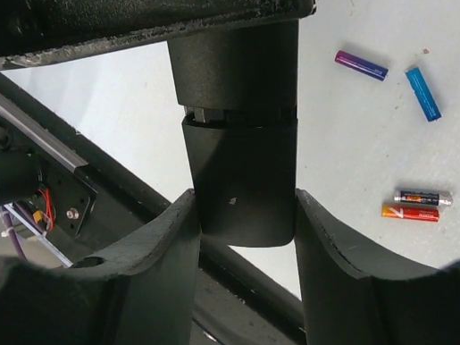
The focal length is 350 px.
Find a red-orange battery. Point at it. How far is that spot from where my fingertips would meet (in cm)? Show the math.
Where the fingertips would meet: pixel (247, 195), depth ~ 14.9 cm
Red-orange battery: pixel (390, 211), depth ~ 29.0 cm
Forward = object depth - fingertip depth = 29.0 - 14.9 = 14.1 cm
Right of the fingertips ~ 11.8 cm
Down from the fingertips ~ 2.9 cm
Straight-line distance = sqrt(forward**2 + right**2 + down**2) = sqrt(14.1**2 + 11.8**2 + 2.9**2) = 18.6 cm
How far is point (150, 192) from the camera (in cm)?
39.5
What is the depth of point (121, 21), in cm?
8.8
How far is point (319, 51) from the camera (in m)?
0.299
